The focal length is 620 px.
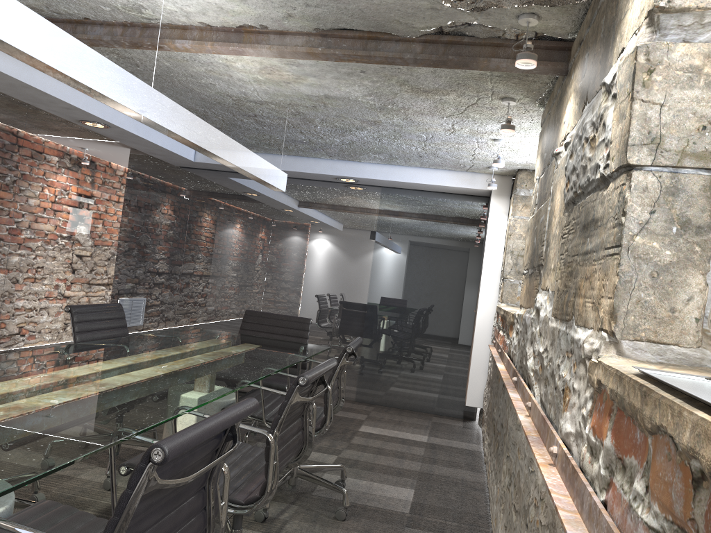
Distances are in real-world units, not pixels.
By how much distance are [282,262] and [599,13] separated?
14.5ft

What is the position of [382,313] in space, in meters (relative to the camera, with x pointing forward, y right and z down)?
(5.68, 0.25, 0.43)

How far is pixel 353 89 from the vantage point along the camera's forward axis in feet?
10.8

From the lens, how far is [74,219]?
5.48 meters

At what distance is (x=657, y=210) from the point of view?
3.89 ft

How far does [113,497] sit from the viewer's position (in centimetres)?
162

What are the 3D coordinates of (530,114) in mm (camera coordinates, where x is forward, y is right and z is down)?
(3340, 951, -827)

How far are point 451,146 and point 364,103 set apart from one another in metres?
1.05

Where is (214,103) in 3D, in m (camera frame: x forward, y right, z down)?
(3.97, -0.91, -1.05)

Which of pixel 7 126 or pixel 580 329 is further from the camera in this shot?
pixel 7 126

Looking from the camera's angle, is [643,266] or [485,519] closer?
[643,266]

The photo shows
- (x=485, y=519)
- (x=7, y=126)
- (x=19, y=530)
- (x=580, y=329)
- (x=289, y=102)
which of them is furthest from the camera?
(x=7, y=126)

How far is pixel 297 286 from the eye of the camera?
19.2ft

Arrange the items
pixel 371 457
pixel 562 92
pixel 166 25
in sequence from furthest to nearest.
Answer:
pixel 371 457 > pixel 166 25 > pixel 562 92

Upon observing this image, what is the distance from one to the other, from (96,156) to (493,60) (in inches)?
173

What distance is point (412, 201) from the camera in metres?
5.67

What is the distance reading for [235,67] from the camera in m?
3.18

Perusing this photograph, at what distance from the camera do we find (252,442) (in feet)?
13.1

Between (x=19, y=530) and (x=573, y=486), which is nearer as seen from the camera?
(x=19, y=530)

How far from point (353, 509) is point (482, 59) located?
2.20m

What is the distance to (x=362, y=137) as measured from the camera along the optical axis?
174 inches

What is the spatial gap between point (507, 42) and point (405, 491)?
2.39 m

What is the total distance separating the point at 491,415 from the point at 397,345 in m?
1.66
